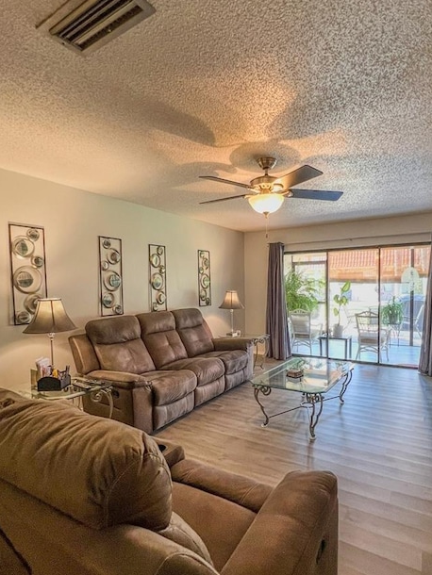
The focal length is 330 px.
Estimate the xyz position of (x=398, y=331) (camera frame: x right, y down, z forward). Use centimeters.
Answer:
(319, 78, 547)

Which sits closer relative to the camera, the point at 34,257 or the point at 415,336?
the point at 34,257

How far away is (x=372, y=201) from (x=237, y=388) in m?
3.10

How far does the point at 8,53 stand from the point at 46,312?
195 cm

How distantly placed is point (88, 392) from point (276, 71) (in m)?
2.71

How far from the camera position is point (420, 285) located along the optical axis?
17.0 feet

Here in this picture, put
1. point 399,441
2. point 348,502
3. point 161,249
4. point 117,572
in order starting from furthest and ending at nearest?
point 161,249
point 399,441
point 348,502
point 117,572

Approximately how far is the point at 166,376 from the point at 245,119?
8.30ft

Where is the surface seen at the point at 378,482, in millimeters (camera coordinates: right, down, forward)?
(1174, 1405, 2213)

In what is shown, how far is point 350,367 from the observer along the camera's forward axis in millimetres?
3900

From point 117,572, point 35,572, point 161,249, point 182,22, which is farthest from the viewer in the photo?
point 161,249

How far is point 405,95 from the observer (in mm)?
1893

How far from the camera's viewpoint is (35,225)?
3493mm

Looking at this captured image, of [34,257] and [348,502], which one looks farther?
[34,257]

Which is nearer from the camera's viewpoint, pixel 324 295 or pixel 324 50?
pixel 324 50

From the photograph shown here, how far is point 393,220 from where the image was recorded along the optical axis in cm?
520

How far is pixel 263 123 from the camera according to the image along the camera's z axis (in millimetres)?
2246

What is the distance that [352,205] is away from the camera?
4498mm

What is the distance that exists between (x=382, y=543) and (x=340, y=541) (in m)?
0.22

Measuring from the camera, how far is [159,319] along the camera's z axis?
14.7 feet

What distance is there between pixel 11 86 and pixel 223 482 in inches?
91.5

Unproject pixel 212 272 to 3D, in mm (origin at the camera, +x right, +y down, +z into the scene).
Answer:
(-34, -241, 5963)

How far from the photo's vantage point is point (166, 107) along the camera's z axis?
2095 mm
